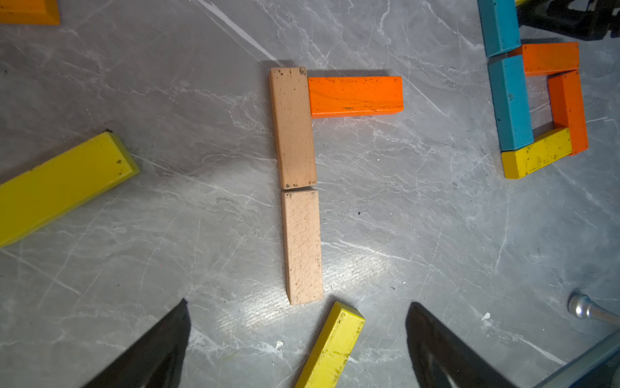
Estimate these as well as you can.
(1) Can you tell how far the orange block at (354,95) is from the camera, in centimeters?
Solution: Approx. 19.1 cm
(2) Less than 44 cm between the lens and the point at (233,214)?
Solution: Yes
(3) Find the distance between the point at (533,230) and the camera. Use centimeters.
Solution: Approx. 28.9 cm
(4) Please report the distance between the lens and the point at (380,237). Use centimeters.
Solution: Approx. 22.5 cm
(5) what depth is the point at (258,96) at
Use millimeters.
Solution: Approx. 181 mm
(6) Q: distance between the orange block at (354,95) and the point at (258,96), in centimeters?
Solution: Approx. 8.0 cm
